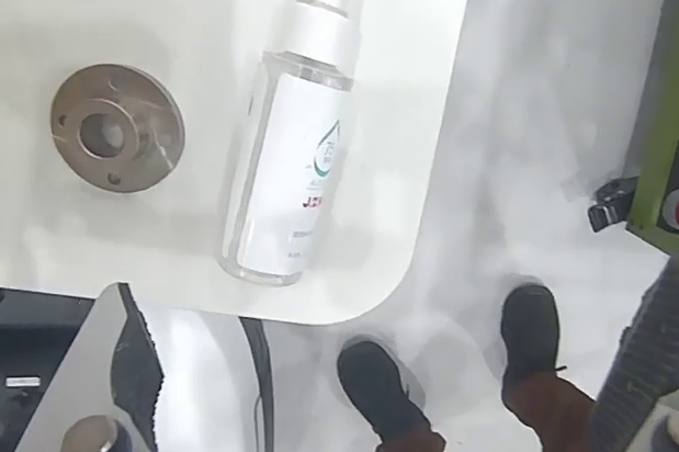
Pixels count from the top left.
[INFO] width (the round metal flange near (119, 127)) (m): 0.057
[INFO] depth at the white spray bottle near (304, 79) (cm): 20.8
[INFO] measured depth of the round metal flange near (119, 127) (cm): 22.3
